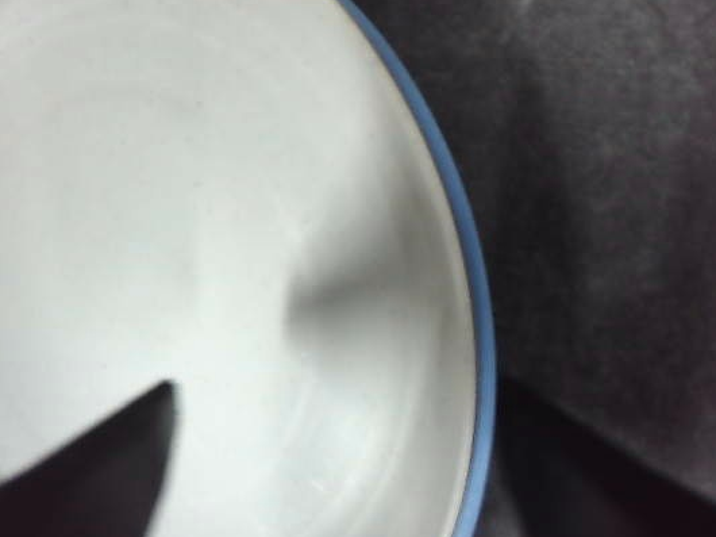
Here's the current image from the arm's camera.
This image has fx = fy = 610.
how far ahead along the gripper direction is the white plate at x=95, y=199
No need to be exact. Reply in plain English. Approximately 2 in.
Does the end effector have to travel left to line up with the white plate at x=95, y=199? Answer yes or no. Yes.
